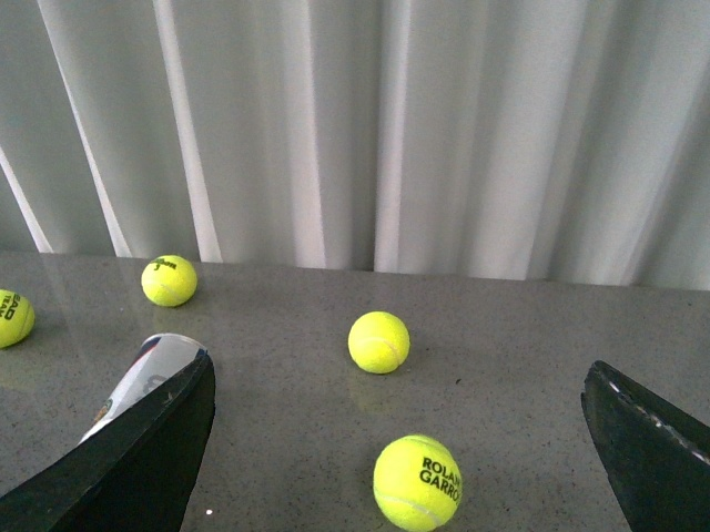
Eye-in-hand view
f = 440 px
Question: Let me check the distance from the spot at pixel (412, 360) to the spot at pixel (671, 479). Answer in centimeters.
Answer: 44.1 centimeters

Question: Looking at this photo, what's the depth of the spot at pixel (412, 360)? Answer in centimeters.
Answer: 51.0 centimeters

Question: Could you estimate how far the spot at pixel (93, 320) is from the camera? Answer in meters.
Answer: 0.571 meters

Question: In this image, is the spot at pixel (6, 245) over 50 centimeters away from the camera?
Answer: yep

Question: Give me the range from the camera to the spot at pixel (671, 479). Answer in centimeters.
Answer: 7.4 centimeters

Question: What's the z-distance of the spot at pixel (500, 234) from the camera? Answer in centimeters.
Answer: 64.8 centimeters

